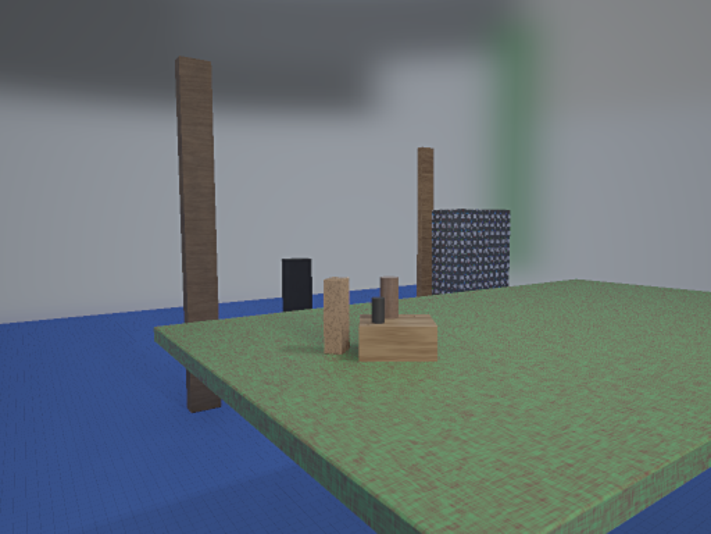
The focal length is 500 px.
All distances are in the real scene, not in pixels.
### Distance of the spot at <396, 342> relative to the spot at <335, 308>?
about 0.105 m

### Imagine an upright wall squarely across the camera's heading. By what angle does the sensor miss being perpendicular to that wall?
about 85 degrees

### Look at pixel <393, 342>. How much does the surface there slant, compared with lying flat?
about 90 degrees

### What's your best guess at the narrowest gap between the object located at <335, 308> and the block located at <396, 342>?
about 0.016 m

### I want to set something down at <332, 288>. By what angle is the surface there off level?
about 90 degrees

